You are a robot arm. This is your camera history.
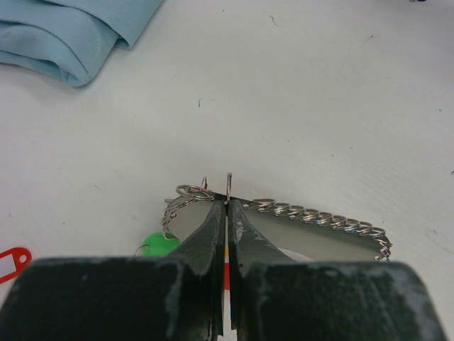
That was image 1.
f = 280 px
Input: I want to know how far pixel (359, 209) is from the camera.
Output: Approx. 24.0 cm
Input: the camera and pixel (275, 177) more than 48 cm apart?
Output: No
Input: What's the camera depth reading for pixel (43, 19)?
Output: Approx. 23.7 cm
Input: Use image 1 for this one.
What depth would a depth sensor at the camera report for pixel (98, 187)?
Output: Approx. 23.8 cm
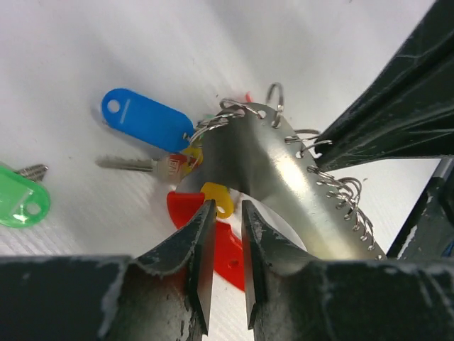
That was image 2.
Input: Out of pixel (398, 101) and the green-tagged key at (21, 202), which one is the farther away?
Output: The green-tagged key at (21, 202)
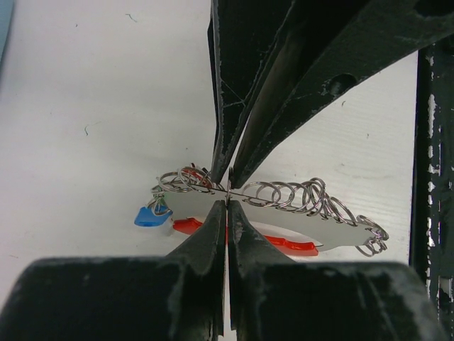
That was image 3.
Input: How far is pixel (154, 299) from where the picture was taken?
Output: Approx. 3.0 cm
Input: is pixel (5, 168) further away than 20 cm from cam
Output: Yes
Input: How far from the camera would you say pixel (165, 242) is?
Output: Approx. 23.1 cm
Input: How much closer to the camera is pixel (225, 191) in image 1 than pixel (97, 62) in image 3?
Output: 4.0 cm
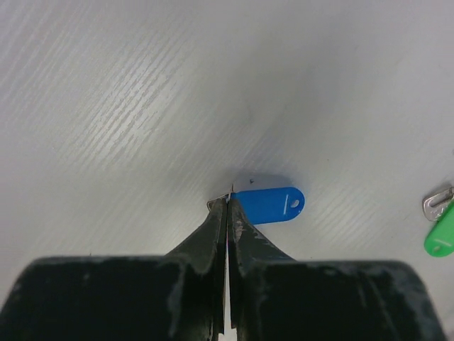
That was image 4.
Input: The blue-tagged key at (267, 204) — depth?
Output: Approx. 16.1 cm
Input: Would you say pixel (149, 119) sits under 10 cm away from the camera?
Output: No
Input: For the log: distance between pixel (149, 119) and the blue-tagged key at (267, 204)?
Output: Approx. 8.1 cm
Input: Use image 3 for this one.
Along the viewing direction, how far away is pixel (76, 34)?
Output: Approx. 28.7 cm
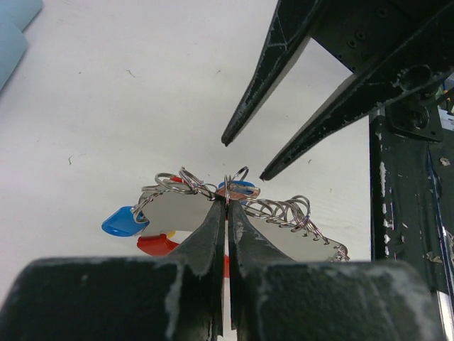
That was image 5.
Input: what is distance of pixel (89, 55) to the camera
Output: Approx. 34.5 cm
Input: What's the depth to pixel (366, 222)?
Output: Approx. 27.8 cm
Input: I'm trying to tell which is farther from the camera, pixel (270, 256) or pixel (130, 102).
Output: Pixel (130, 102)
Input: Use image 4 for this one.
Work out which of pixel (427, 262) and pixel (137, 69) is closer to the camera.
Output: Pixel (137, 69)
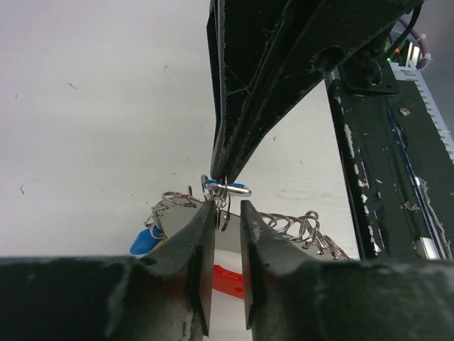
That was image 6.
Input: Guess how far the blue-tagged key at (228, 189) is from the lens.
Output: Approx. 13.6 cm
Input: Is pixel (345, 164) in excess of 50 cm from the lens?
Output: No
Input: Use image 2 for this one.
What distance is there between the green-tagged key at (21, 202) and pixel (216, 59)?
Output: Approx. 13.7 cm
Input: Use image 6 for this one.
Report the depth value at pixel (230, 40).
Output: Approx. 7.8 cm
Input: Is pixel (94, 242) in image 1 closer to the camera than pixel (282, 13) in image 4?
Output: No
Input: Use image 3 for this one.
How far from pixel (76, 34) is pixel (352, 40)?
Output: Approx. 31.3 cm
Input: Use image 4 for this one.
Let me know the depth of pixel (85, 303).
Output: Approx. 3.0 cm
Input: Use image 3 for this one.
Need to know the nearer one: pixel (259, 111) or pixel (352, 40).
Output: Pixel (352, 40)
